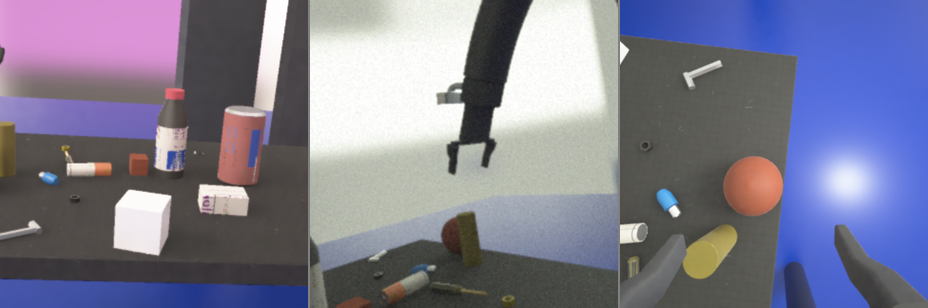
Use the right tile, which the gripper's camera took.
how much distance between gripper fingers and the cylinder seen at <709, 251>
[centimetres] around 8.5 cm
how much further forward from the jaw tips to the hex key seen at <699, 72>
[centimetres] around 20.7 cm
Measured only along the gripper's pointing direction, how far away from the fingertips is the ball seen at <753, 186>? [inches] around 3.4 in
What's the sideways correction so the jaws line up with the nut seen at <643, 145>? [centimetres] 16.1 cm to the left
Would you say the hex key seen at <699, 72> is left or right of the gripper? left
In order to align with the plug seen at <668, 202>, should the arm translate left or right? left
